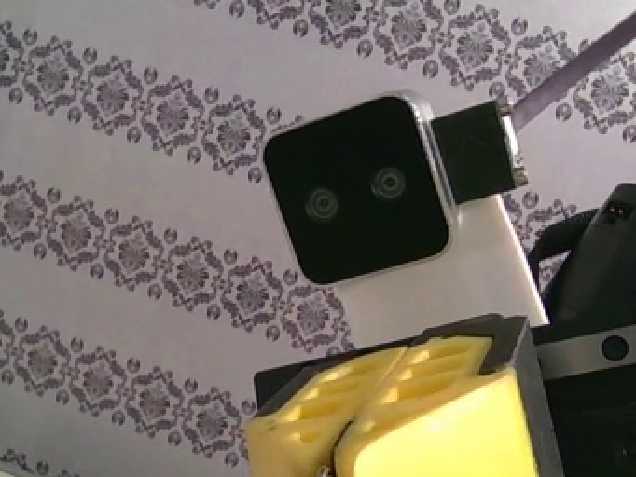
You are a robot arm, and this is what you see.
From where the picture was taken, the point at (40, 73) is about 686 millimeters away.
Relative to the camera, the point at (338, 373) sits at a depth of 156 millimeters.
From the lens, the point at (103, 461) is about 710 millimeters away.
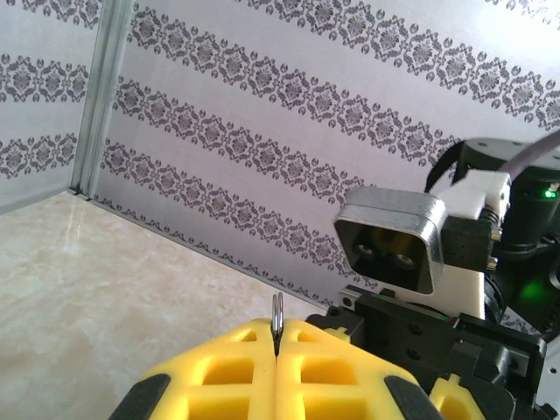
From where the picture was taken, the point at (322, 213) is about 685 millimeters away.
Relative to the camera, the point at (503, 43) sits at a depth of 543 millimeters.
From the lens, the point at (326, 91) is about 613 millimeters away.
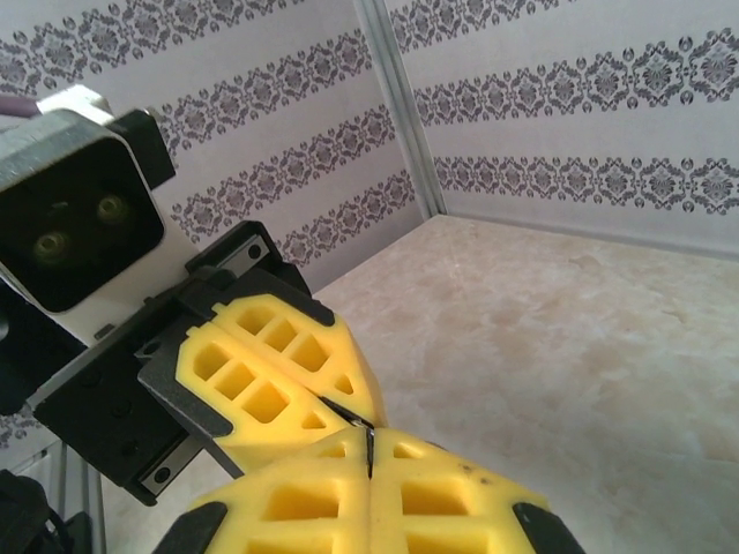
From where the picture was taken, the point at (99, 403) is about 142 millimeters away.
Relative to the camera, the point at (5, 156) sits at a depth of 110 millimeters.
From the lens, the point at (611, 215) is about 648 millimeters away.
